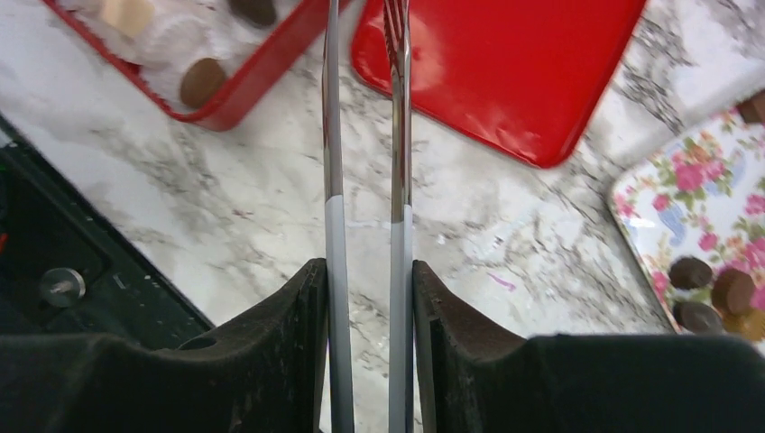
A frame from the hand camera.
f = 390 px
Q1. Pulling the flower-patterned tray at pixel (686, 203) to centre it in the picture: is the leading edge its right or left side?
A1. left

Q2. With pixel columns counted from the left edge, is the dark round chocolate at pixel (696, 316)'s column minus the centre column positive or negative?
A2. positive

